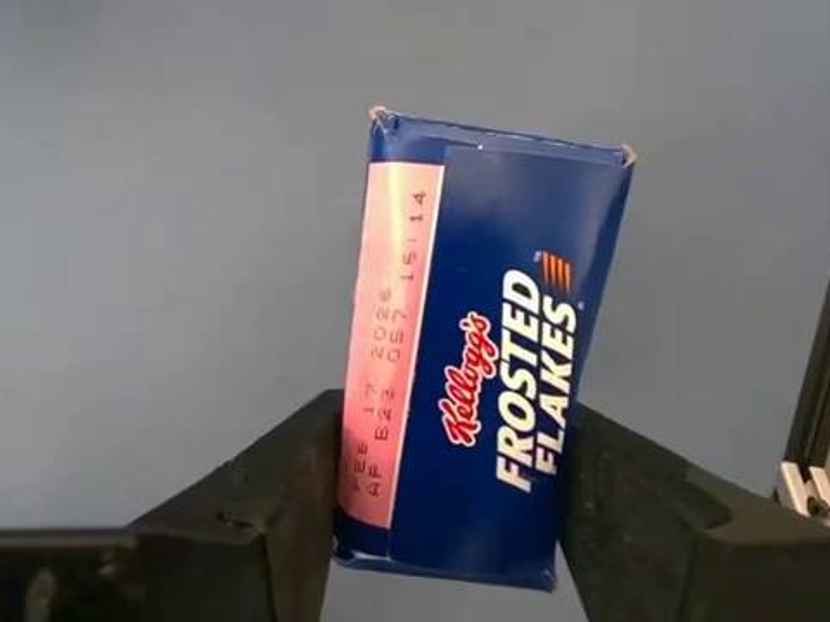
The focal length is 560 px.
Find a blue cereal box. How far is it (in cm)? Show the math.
Location: (495, 204)
Edge pixels: (433, 575), (503, 132)
Size in pixels = sqrt((503 - 433)**2 + (575 - 132)**2) = 448 px
True size ~ 6.9 cm
Distance from the camera = focal length * true size / size in pixels = 560 * 6.9 / 448 = 8.6 cm
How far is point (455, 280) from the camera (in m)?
0.084
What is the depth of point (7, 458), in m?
0.209
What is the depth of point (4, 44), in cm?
19.3
